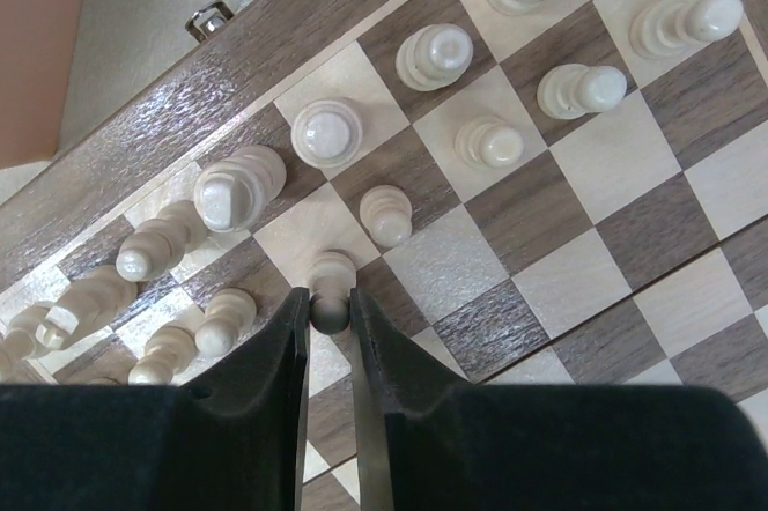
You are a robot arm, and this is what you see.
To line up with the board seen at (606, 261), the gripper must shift right.
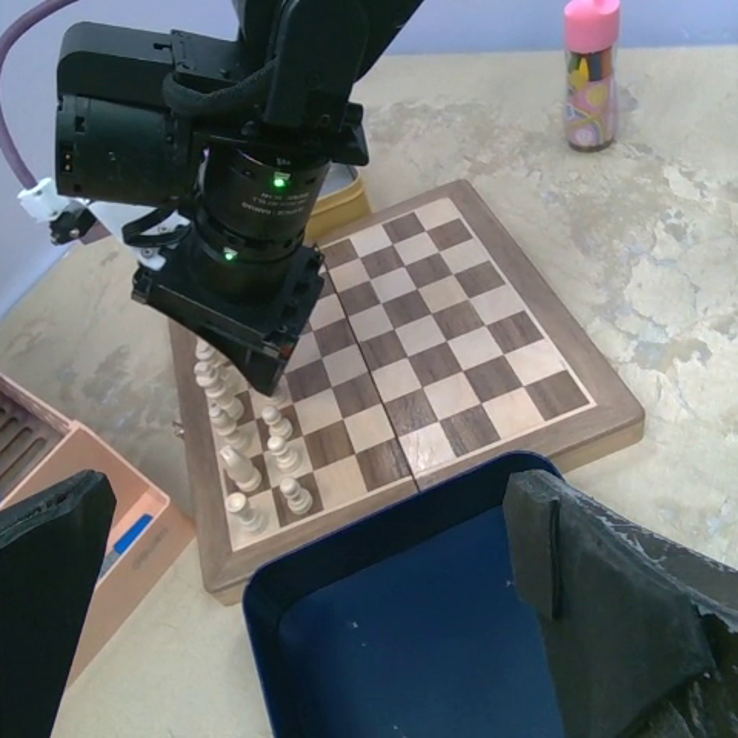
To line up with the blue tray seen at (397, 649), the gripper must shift right.
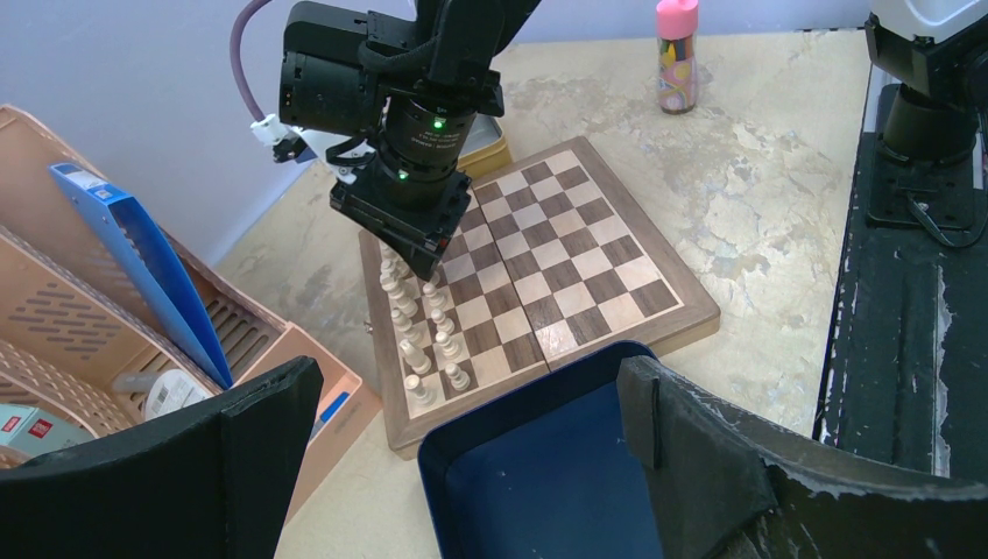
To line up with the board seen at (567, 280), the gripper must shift right.
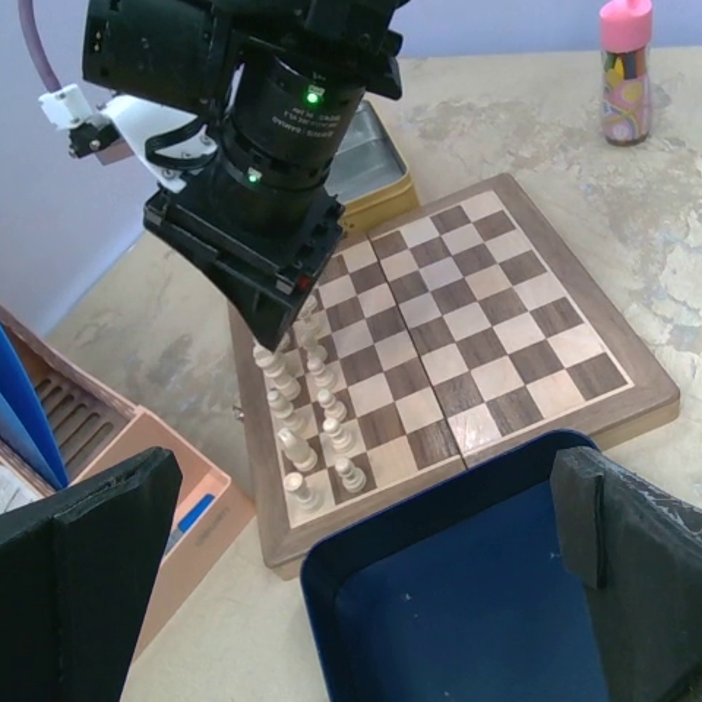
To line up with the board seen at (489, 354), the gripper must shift right.
